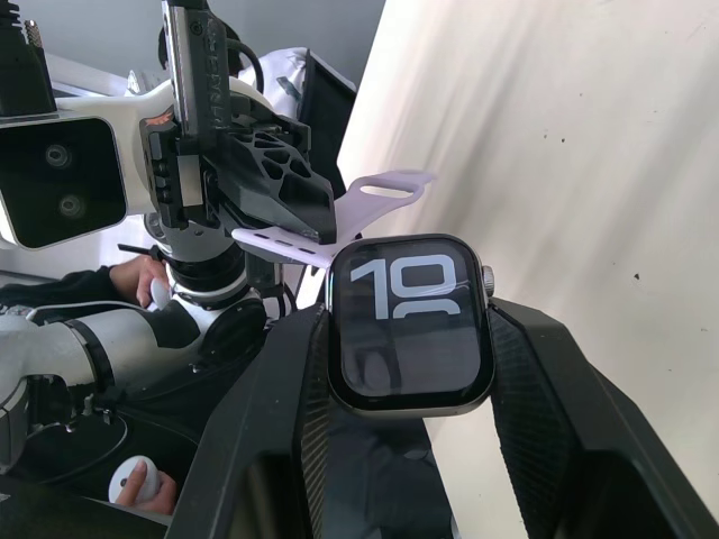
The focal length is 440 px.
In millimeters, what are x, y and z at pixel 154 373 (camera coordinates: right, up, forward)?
(-155, -81, 330)

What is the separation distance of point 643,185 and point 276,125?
5.59 inches

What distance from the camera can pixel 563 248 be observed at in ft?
0.582

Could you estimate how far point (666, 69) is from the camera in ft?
0.486

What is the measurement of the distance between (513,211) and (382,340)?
0.145 m

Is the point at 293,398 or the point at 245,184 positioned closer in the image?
the point at 293,398

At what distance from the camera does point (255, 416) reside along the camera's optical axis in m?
0.063

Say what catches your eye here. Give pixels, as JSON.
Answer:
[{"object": "pale lavender strap", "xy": [380, 186]}]

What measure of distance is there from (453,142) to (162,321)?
254 millimetres

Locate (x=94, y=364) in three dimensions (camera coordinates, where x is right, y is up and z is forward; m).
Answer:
(-0.182, -0.068, 0.301)

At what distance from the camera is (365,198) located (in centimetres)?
15.8

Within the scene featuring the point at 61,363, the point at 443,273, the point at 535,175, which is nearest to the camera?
the point at 443,273

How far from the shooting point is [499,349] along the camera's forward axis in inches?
3.41

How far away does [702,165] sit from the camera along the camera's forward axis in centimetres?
13.2

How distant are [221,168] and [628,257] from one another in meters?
0.143

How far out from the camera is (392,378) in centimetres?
9.0

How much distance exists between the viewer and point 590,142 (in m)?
0.177

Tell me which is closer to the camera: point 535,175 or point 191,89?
point 191,89
